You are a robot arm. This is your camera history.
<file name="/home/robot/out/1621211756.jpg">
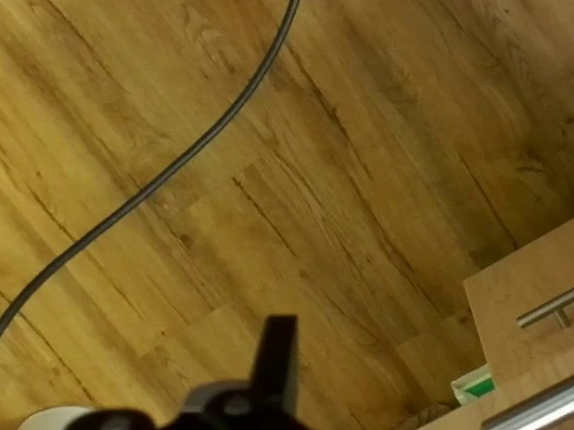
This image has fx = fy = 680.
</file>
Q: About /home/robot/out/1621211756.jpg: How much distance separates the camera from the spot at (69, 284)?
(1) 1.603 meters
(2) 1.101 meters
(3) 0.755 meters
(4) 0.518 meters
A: (2)
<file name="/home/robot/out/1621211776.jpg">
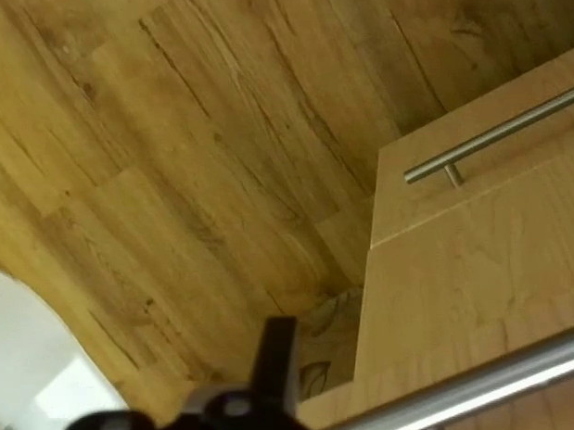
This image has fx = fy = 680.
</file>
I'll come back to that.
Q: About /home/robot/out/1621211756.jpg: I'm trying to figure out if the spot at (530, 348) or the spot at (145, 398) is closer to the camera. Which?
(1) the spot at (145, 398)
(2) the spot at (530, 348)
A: (2)
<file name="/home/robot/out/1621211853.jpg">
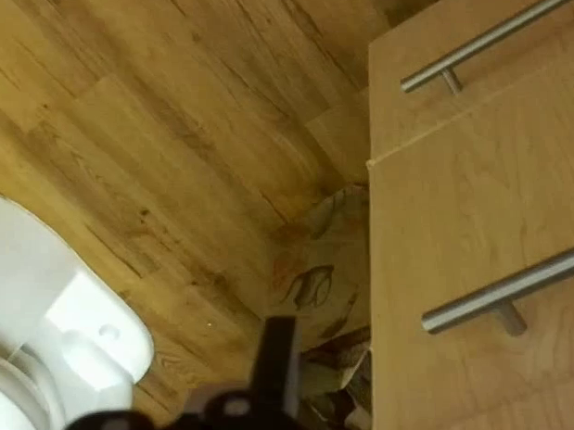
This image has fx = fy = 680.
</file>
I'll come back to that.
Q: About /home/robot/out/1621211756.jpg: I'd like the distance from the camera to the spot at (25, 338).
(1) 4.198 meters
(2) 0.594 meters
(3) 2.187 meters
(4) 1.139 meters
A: (4)
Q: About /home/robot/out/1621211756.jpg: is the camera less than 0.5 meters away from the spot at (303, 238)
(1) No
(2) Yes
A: (1)
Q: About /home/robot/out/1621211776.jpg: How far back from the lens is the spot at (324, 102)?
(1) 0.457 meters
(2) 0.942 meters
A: (2)
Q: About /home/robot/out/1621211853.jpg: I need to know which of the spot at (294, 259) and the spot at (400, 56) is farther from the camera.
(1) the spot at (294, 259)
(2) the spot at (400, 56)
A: (1)
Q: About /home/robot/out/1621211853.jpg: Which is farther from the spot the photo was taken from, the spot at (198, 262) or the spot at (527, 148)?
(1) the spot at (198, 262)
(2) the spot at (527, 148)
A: (1)
